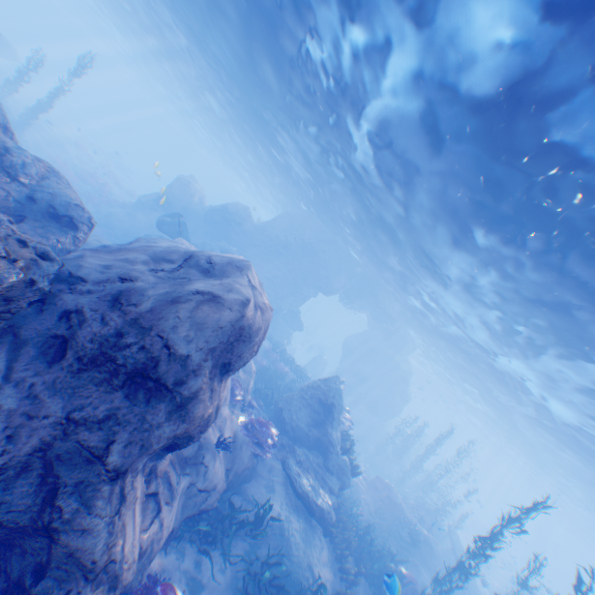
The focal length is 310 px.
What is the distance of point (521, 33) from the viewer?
241 inches

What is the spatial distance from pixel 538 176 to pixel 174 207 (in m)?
26.1

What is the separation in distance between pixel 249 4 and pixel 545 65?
1166 centimetres

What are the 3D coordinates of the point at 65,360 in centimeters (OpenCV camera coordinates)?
(-340, 92, 448)

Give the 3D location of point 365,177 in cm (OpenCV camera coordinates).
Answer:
(343, -610, 1583)

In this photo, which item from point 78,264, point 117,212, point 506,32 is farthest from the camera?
point 117,212

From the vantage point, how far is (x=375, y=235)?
21.0 metres

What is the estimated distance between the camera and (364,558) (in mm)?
12084

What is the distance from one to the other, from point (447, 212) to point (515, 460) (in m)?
51.2

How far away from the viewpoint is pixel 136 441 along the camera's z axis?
15.0 ft

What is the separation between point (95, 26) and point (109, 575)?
7162 cm

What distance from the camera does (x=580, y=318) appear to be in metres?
11.1

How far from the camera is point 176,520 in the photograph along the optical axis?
7.14m

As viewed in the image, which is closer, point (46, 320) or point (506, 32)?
point (46, 320)

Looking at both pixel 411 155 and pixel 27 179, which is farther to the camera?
pixel 411 155

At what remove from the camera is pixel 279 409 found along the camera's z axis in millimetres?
15056

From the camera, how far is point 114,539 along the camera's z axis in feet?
14.4

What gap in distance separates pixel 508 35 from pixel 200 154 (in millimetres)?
73613

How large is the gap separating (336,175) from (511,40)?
12541 mm

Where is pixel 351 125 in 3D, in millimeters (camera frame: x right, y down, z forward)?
(2289, -7310, 13198)

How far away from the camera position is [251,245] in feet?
94.2

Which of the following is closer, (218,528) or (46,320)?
(46,320)

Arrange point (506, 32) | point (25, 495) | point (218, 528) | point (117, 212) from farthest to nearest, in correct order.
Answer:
1. point (117, 212)
2. point (218, 528)
3. point (506, 32)
4. point (25, 495)
